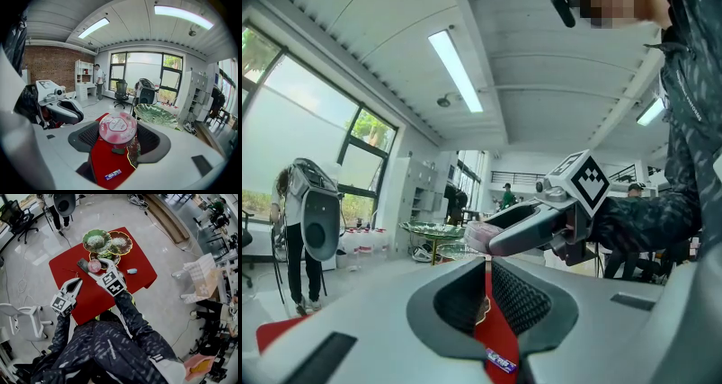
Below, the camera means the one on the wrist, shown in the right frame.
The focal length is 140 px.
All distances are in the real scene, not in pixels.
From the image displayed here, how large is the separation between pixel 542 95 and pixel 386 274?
11.562ft

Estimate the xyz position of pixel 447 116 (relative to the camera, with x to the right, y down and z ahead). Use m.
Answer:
(-0.744, -1.592, 2.621)

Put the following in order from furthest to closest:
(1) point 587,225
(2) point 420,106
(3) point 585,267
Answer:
1. (2) point 420,106
2. (3) point 585,267
3. (1) point 587,225

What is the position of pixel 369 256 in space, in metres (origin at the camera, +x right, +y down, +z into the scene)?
(-1.866, 1.078, 1.801)

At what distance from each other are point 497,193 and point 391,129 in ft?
11.540

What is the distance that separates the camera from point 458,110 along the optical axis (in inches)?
94.87

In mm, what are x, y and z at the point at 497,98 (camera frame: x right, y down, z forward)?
(218, -1368, 1742)

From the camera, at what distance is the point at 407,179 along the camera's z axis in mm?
2322

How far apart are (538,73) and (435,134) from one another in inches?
109.29

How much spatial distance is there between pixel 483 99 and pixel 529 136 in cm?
140.7

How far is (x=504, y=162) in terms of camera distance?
15.224 ft

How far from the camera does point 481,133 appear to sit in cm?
315.4

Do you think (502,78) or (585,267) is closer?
(585,267)

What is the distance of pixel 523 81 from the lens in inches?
60.88

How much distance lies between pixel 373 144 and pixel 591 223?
10.673ft

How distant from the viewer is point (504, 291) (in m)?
0.084

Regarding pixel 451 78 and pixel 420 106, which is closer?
pixel 451 78

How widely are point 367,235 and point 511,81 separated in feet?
10.617

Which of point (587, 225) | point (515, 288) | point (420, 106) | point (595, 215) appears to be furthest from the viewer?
point (420, 106)

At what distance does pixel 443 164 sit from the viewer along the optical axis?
13.000 feet

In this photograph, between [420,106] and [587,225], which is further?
[420,106]

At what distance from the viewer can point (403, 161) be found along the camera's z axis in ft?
7.739

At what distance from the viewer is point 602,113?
5.447 feet
